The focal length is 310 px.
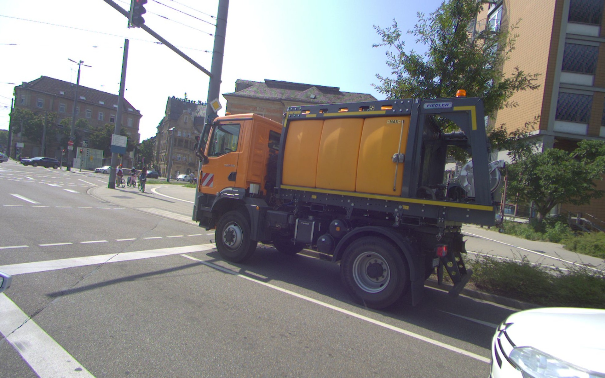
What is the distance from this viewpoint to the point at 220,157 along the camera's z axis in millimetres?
6731

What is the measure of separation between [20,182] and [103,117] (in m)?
73.1

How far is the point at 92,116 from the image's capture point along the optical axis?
256 feet

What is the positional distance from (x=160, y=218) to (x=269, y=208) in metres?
7.32

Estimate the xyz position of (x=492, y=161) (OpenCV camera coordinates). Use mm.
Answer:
(2668, -485, 4392)

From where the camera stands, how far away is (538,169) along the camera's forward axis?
20570mm

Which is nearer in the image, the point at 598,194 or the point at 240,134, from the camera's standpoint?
the point at 240,134

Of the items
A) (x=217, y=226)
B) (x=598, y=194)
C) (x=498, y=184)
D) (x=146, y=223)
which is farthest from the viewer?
(x=598, y=194)

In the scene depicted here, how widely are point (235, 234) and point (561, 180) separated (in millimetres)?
22184

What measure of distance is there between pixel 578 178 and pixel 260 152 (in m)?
21.8

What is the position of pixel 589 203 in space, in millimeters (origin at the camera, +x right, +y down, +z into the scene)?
(17724, 361, 19272)

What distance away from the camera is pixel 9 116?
62.9 m

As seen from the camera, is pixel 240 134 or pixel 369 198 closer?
pixel 369 198

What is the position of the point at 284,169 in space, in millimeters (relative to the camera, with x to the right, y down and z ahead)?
(-358, -499, 5764)

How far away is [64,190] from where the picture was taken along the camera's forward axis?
57.8 feet

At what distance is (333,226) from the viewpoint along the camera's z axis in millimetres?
5544

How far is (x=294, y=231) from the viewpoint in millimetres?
6374

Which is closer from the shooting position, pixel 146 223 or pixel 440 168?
pixel 440 168

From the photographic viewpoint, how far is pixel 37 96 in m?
70.4

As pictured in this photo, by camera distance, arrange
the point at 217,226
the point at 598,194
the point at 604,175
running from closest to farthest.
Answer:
the point at 217,226 < the point at 598,194 < the point at 604,175

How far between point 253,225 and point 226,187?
114 cm

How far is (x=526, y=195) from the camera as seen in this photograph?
22.8m

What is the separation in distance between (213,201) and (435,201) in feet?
15.3
